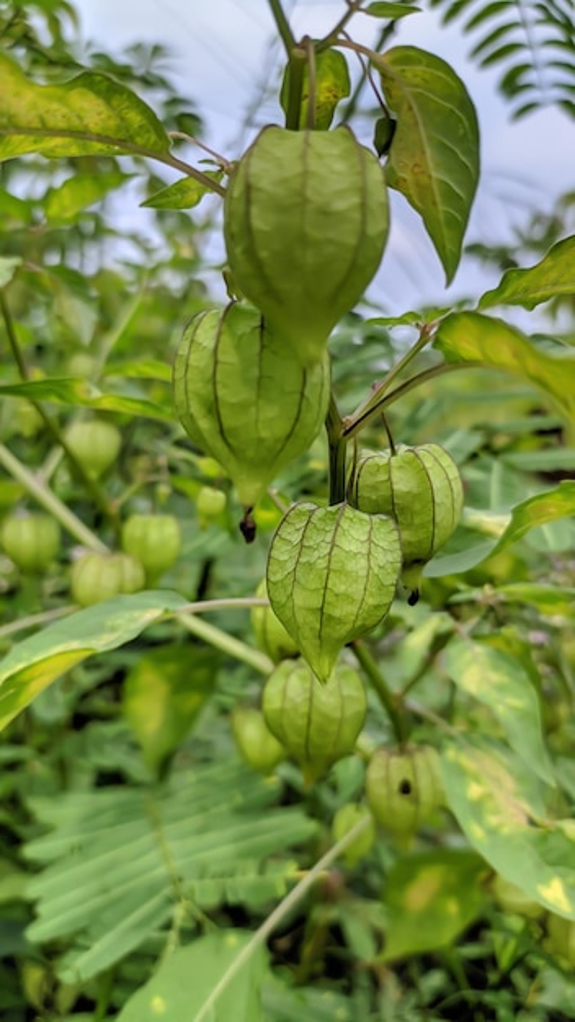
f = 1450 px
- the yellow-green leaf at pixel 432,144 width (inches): 0.6
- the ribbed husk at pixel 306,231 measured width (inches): 0.9
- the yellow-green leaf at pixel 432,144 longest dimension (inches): 1.5
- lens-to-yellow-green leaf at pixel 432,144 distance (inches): 8.9
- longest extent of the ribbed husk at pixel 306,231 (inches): 1.2
